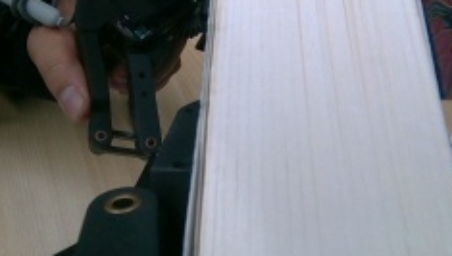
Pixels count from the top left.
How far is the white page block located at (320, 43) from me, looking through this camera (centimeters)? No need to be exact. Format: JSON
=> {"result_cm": 8}
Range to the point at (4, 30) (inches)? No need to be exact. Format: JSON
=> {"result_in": 11}
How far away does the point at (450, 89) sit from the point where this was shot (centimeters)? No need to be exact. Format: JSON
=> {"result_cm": 34}
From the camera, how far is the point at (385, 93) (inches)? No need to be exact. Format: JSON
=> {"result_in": 3}
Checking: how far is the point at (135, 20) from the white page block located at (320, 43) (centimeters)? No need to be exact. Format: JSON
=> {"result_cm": 13}
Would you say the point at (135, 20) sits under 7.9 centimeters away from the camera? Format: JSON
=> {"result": false}
